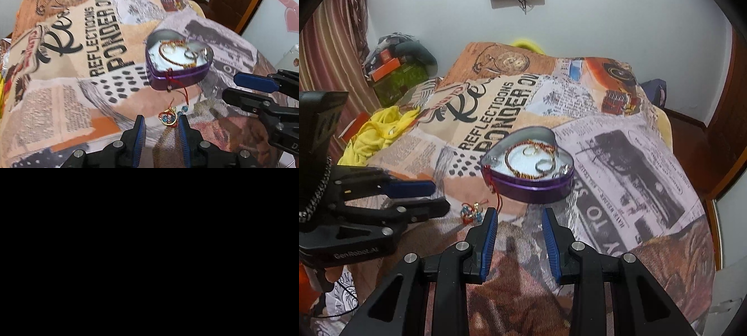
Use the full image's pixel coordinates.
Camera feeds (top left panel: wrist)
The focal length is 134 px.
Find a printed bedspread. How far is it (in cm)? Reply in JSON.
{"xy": [75, 86], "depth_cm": 14.6}
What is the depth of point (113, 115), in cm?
13.8
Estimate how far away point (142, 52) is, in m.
0.217
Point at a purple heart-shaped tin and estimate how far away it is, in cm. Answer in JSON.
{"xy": [162, 74], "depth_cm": 15.3}
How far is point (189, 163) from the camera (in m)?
0.066
